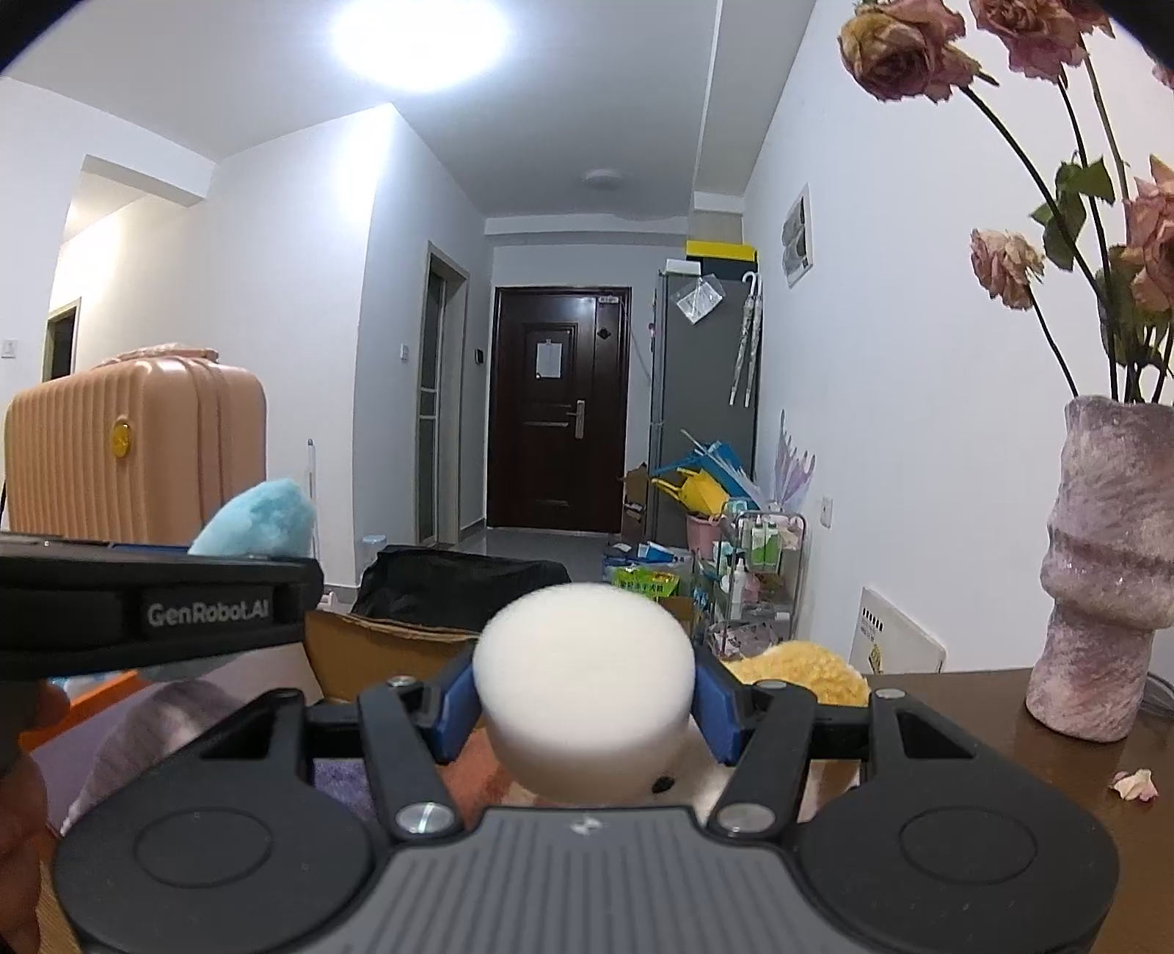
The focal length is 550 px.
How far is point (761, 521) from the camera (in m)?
1.788
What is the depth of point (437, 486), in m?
3.895
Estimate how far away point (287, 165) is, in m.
2.268
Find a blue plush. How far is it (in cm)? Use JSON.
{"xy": [271, 518], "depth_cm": 15.8}
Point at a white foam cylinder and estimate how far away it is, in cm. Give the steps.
Pixel: (580, 671)
Endpoints: (479, 694), (692, 694)
Size in pixels = 692 − 479 = 213 px
Real size ≈ 4.8 cm
Depth = focal length × real size ÷ size in pixels = 550 × 4.8 ÷ 213 = 12.4 cm
